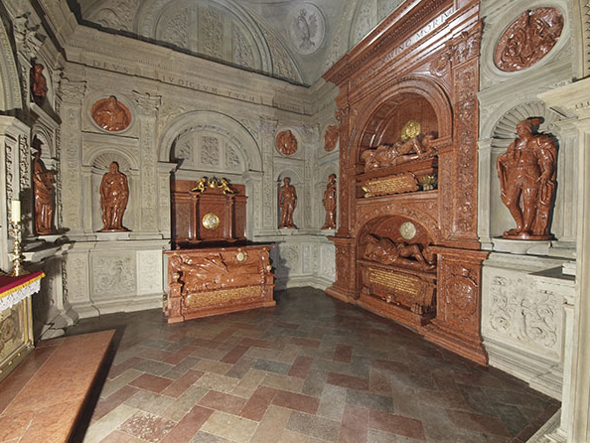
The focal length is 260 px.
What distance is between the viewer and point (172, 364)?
305cm

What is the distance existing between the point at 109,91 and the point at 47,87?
90 centimetres

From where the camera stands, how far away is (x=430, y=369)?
294 centimetres

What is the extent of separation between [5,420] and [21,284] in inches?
46.9

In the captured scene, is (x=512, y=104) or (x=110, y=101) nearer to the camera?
(x=512, y=104)

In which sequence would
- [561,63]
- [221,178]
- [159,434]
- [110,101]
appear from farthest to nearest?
[221,178] → [110,101] → [561,63] → [159,434]

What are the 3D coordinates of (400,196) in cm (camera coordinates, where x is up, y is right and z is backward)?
(43, 178, -437)

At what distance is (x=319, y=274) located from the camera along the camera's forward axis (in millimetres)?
6577

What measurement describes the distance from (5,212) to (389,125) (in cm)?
605

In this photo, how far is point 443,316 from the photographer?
3.67 m

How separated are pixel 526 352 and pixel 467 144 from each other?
2.53m

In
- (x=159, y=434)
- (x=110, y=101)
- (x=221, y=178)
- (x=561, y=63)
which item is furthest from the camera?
(x=221, y=178)

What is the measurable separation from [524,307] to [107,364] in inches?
190

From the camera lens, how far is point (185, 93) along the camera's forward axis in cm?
542

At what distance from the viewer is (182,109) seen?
17.9 feet

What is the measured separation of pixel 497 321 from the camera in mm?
3123

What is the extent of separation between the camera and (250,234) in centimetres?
627

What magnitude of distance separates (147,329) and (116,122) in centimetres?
380

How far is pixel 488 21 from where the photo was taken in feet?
10.6

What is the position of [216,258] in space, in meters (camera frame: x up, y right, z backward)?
(-0.69, -1.47, -4.80)

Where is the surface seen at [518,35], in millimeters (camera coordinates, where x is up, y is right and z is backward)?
(2126, 2556, -2966)

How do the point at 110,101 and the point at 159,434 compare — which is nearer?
the point at 159,434

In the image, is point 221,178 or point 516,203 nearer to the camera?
point 516,203
